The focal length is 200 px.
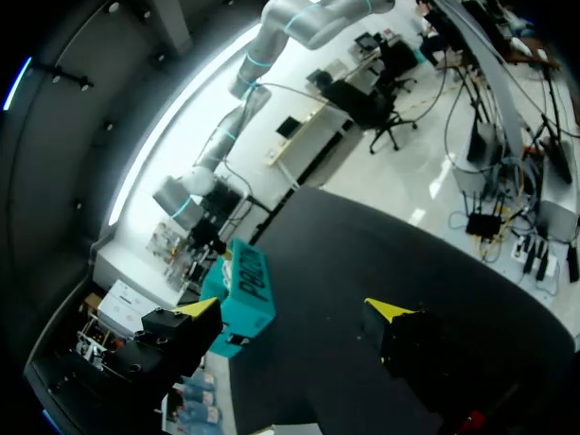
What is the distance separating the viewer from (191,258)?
3.120m

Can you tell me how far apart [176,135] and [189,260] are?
7.029 ft

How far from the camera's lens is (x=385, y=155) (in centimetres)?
191.5

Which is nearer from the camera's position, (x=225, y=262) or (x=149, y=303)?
(x=225, y=262)

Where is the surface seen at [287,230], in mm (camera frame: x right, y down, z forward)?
(-12, 54, 851)

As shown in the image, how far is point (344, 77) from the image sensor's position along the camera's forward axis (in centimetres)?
266.8

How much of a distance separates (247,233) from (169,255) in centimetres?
157.4

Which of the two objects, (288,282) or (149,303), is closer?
(288,282)

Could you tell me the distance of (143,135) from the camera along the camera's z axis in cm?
216.5

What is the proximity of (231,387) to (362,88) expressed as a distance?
4.098 meters

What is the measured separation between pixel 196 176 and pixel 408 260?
24.79 inches

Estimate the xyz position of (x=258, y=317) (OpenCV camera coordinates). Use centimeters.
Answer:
(-9.2, 28.8, 52.3)

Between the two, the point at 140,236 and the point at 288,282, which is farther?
the point at 140,236

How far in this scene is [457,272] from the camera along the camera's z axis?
22.5 cm

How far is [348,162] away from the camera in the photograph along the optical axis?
8.340 ft

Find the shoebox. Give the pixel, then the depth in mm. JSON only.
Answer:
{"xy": [243, 296], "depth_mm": 519}

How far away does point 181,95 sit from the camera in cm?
215.0

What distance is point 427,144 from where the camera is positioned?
1.448 m
